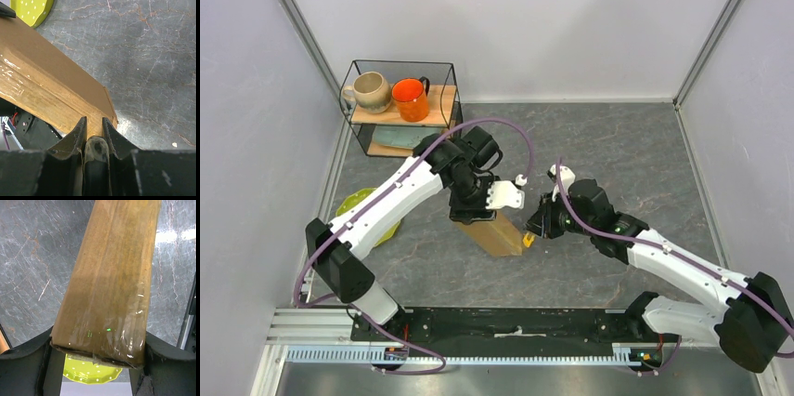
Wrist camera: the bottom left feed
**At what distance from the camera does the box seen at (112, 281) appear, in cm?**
about 9.3 cm

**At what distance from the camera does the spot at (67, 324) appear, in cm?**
about 8.8 cm

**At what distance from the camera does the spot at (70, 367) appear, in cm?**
about 49.2 cm

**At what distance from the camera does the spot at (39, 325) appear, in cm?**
about 41.3 cm

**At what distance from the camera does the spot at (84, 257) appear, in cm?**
about 10.0 cm

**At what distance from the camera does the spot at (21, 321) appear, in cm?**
about 41.0 cm

